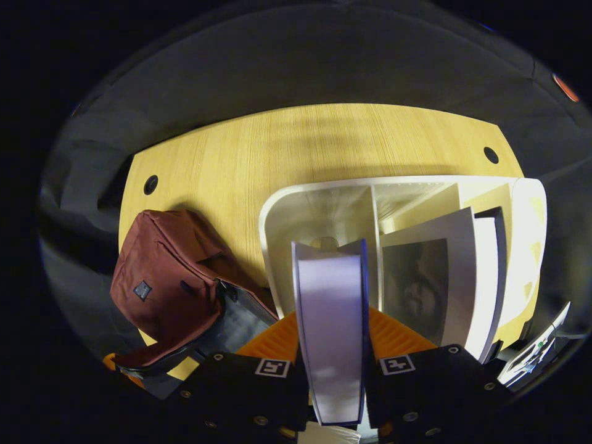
> What's the distance to the spot at pixel (292,341) from the camera position? Reply in plain English.
Close to 3.7 inches.
> Estimate how far the spot at pixel (386,139) lies from the spot at pixel (292,341) in the physical scene. Reply in plain English.
Estimated: 15.3 inches.
> Determine the distance from the spot at pixel (315,168) to the spot at pixel (314,315). Reply in plain English.
They're about 11.7 inches apart.
> camera-to-spot at pixel (221,187) minus camera-to-spot at pixel (314,315)? Reply in plain English.
The spot at pixel (221,187) sits 11.1 inches further back.
